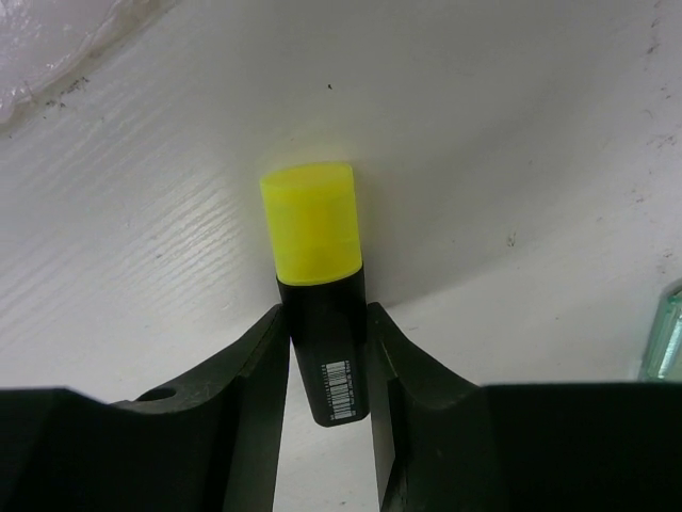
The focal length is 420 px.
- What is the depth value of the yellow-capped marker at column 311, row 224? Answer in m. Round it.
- 0.12 m
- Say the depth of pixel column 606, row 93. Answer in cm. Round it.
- 12 cm
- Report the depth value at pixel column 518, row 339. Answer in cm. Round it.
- 17 cm
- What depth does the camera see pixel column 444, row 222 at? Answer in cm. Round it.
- 14 cm
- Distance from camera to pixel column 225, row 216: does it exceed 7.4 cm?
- yes
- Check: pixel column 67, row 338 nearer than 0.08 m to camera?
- no
